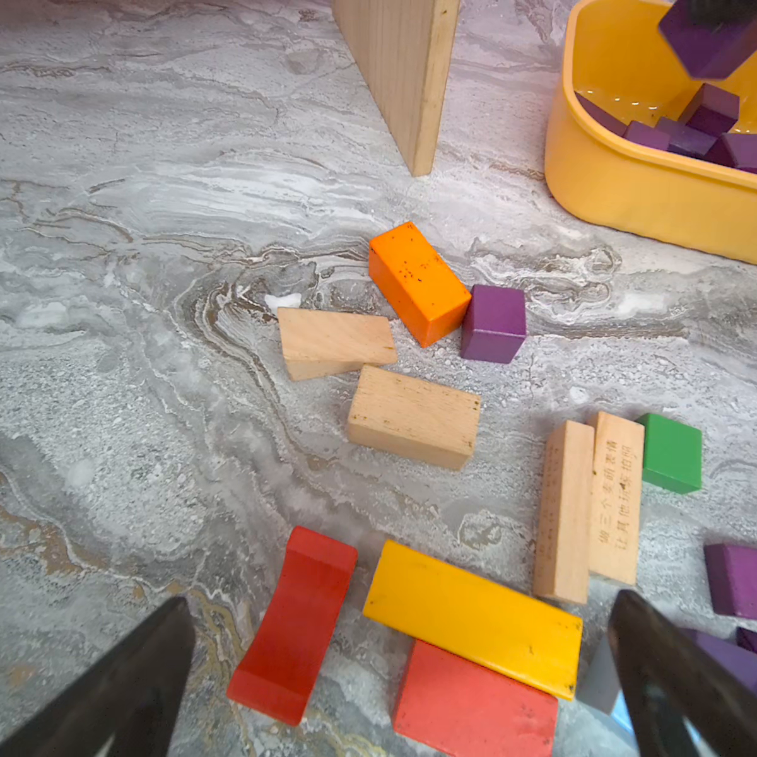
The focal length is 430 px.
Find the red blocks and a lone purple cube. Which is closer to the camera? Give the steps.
Red blocks: at (294, 629), depth ≈ 17.3 cm
Lone purple cube: at (493, 323), depth ≈ 22.2 cm
Comparison: 17.3 < 22.2
Closer to the camera: red blocks
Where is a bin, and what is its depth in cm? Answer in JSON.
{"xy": [721, 216], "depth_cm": 25.9}
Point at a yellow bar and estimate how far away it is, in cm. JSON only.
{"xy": [472, 619], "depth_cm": 17.8}
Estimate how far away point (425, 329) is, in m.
0.229
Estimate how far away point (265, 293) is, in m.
0.253
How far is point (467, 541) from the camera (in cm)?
20.5
